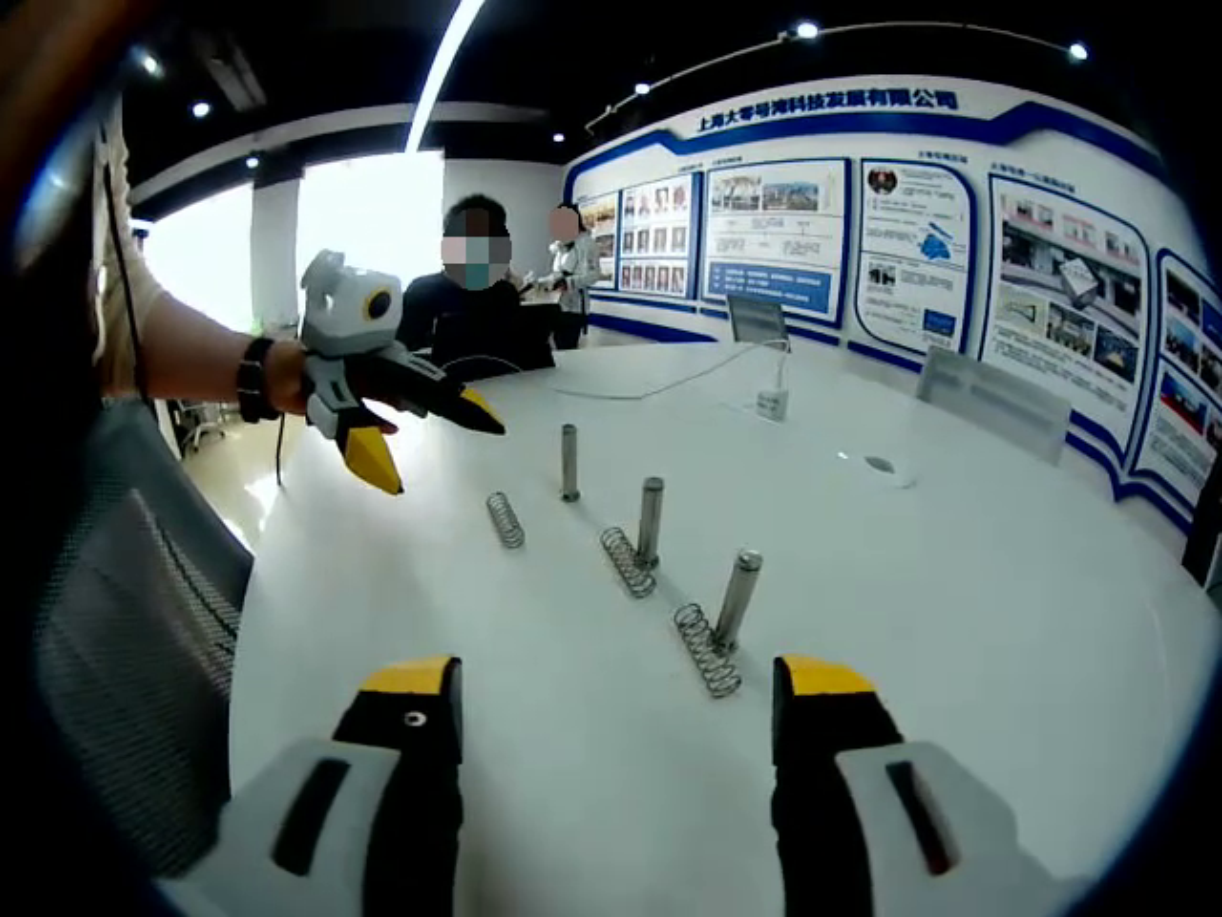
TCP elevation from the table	5.0 cm.
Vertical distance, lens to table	16.2 cm.
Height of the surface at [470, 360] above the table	3.2 cm.
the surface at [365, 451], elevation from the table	7.6 cm.
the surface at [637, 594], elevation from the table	0.0 cm.
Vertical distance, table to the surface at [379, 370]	10.2 cm.
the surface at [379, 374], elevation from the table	9.8 cm.
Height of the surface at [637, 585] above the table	0.0 cm.
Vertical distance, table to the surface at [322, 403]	10.1 cm.
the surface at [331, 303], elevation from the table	16.2 cm.
